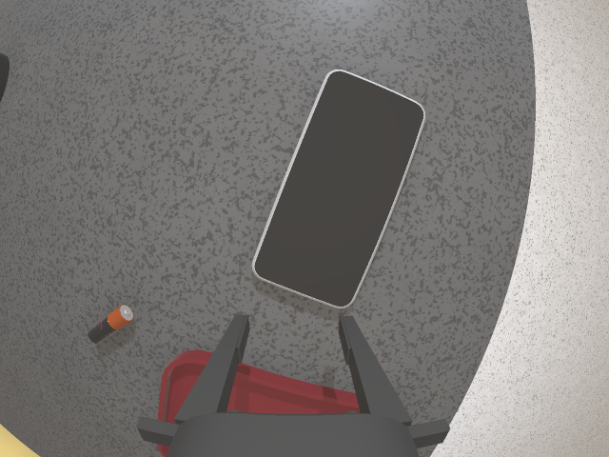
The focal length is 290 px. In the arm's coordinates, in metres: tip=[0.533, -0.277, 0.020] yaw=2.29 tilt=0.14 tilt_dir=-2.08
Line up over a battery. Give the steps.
Battery: pixel (110, 324)
Going straight down, the gripper lands at: (296, 304)
Offset right in the picture ≈ -0.142 m
Offset up in the picture ≈ -0.023 m
Picture right, in the arm's axes = (cos(yaw), sin(yaw)) = (cos(2.29), sin(2.29)) = (-0.659, 0.752)
Picture up, in the arm's axes = (-sin(yaw), cos(yaw)) = (-0.752, -0.659)
Move = offset right × picture right + offset up × picture up = -0.142 × (-0.659, 0.752) + (-0.023) × (-0.752, -0.659) = (0.111, -0.092) m
Target = tip + move = (0.533, -0.277) + (0.111, -0.092) = (0.644, -0.369) m
Distance to move = √(0.111² + (-0.092)²) = 0.144 m
Lined up before moving (within 0.02 m)? 0.144 ≥ 0.02, so no
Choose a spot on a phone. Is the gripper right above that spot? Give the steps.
Phone: pixel (339, 189)
Going straight down, the gripper lands at: (296, 304)
Offset right in the picture ≈ 0.025 m
Offset up in the picture ≈ 0.076 m
Picture right, in the arm's axes = (cos(yaw), sin(yaw)) = (cos(2.29), sin(2.29)) = (-0.659, 0.752)
Picture up, in the arm's axes = (-sin(yaw), cos(yaw)) = (-0.752, -0.659)
Move = offset right × picture right + offset up × picture up = 0.025 × (-0.659, 0.752) + 0.076 × (-0.752, -0.659) = (-0.074, -0.031) m
Target = tip + move = (0.533, -0.277) + (-0.074, -0.031) = (0.459, -0.308) m
Distance to move = √((-0.074)² + (-0.031)²) = 0.080 m
Lined up (within 0.02 m)? 0.080 ≥ 0.02, so no
